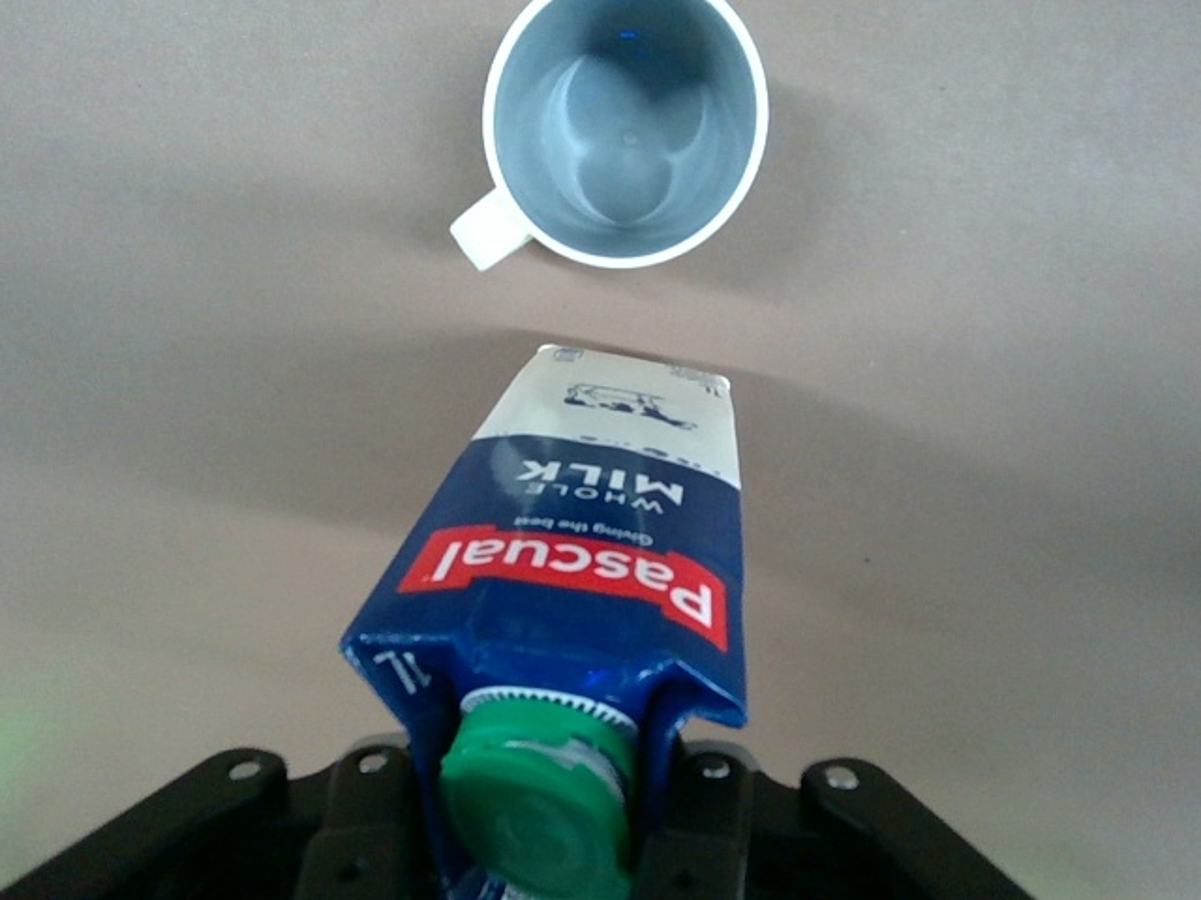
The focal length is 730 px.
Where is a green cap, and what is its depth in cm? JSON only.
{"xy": [535, 779], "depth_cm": 10.6}
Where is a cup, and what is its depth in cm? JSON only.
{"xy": [623, 104], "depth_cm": 28.5}
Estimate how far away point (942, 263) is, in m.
0.301
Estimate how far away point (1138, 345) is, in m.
0.309
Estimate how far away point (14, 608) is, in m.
0.398
